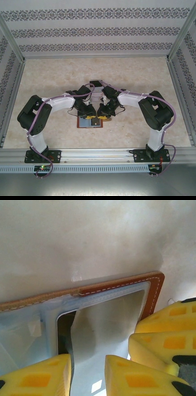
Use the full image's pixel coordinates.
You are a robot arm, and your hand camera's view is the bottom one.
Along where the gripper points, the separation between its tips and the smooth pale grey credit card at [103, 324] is 1.0 centimeters.
